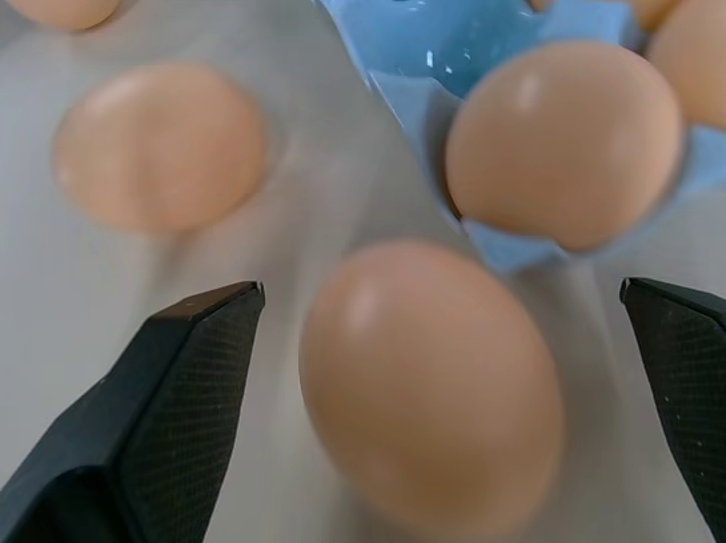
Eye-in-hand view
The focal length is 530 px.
* **distance camera to the light blue egg carton near (430, 11) (cm):** 13.6
* **the corner egg near (566, 140) breadth (cm):** 3.9
